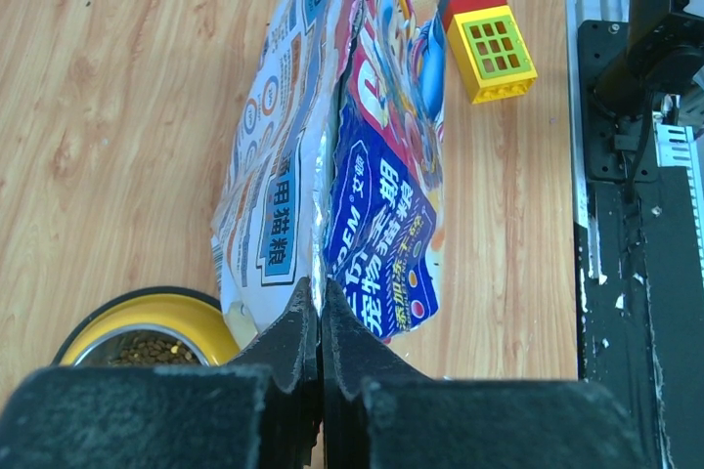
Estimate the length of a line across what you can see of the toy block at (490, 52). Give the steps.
Actual size ≈ 7.1 cm
Endpoints: (458, 65), (523, 41)
Size in the image = √((523 - 458)² + (65 - 41)²) = 69 px
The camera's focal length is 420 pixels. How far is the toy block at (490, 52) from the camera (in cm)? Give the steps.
Depth = focal length · actual size / size in the image = 420 · 7.1 / 69 = 43.2 cm
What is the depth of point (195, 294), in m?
0.42
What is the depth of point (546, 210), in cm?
43.7
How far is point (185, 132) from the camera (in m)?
0.47
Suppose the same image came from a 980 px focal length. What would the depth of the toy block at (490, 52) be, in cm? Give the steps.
Depth = focal length · actual size / size in the image = 980 · 7.1 / 69 = 100.8 cm
